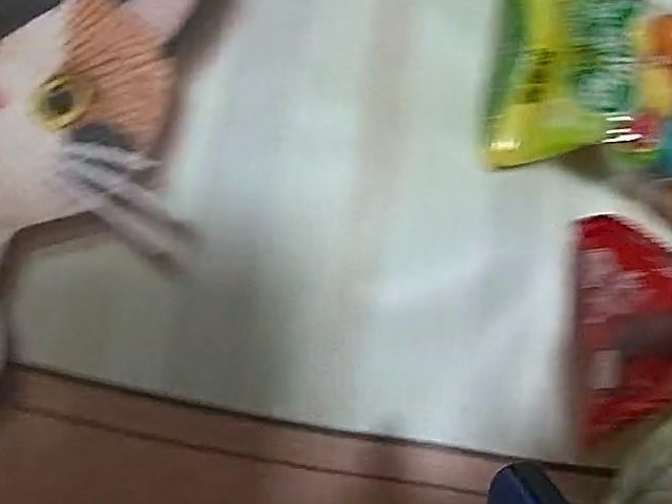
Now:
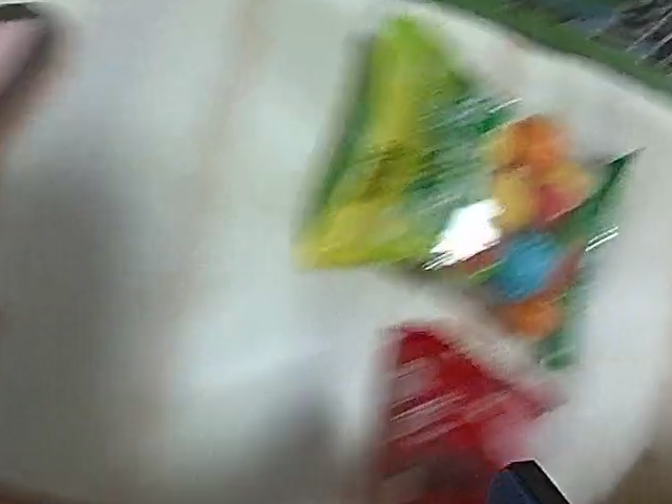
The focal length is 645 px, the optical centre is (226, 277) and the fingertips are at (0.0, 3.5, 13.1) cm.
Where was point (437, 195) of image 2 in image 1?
[596, 81]
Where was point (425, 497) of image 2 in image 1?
[623, 380]
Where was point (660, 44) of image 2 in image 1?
out of view
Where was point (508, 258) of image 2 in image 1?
[668, 141]
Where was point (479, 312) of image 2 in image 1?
[651, 196]
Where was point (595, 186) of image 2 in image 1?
out of view
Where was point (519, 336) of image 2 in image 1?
out of view
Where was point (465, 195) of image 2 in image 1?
[620, 82]
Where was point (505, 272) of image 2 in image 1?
[669, 154]
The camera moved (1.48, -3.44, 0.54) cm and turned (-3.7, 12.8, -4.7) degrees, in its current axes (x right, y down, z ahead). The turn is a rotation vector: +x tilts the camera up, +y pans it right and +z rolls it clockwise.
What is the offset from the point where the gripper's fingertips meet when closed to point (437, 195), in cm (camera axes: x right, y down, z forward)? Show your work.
Match in image 1: (596, 81)
Lens distortion: too large to triangulate
Depth: about 16.5 cm
Right of the camera: about 5.6 cm
Down from the camera: about -2.2 cm
From the fingertips = (right, down, depth) - fingertips = (5.6, -2.2, 16.5) - (0.0, 3.5, 13.1) = (5.6, -5.7, 3.4) cm
Would the fingertips close on that exact spot? no
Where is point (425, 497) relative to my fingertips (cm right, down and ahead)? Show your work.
Match in image 1: (623, 380)
Lens distortion: significant, but it mostly cancels in the depth
Corrected for the turn = (623, 380) rotated by (3.7, -12.8, 4.7) degrees = (437, 353)
Disparity in y = 353 - 497 = -144 px
Pixels from centre = 353 - 277 = 76 px
Depth = (focal length * move down - pixels from centre * move ahead) / disparity = (645 * (-3.44) - 76 * 0.54) / (-144) = (-2218.8 - 41.04) / (-144) = -2259.84 / (-144) = 15.7 cm
Right of the camera: about 5.2 cm
Down from the camera: about 5.8 cm
From the fingertips = (right, down, depth) - fingertips = (5.2, 5.8, 15.7) - (0.0, 3.5, 13.1) = (5.2, 2.3, 2.6) cm
Would the fingertips close on that exact spot? no
